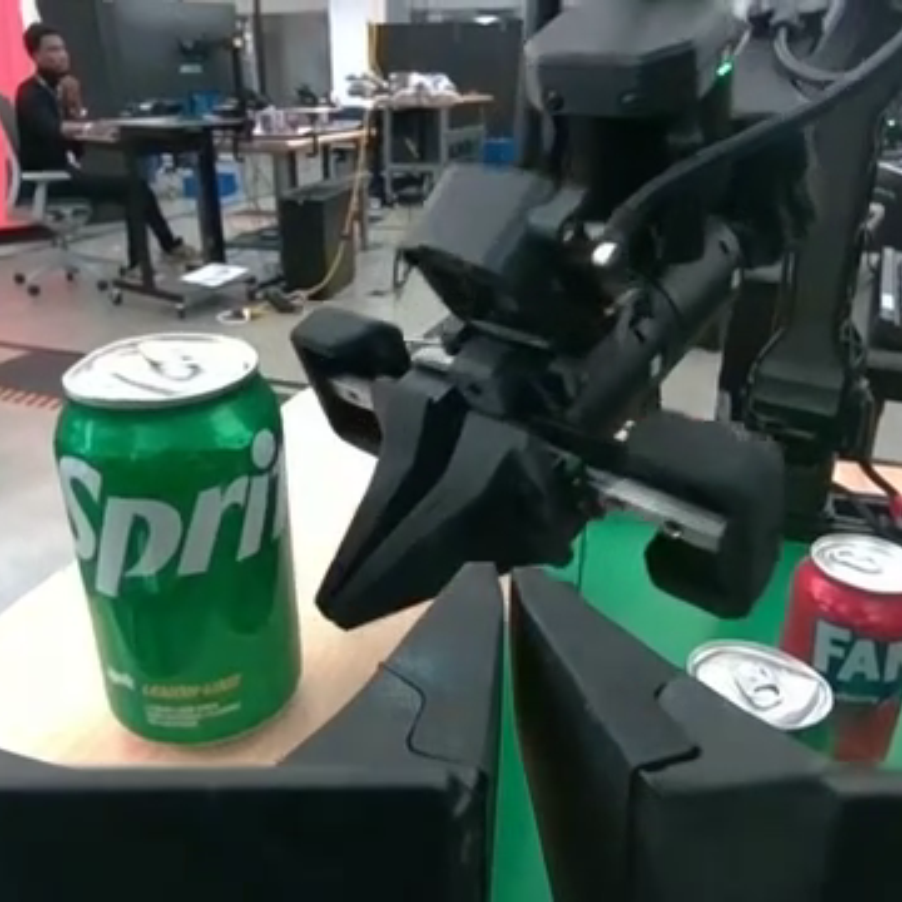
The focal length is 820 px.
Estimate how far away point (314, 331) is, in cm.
30.4
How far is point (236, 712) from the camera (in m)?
0.26
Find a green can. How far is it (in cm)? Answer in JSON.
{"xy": [169, 427], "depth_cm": 22.6}
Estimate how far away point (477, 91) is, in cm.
562.4
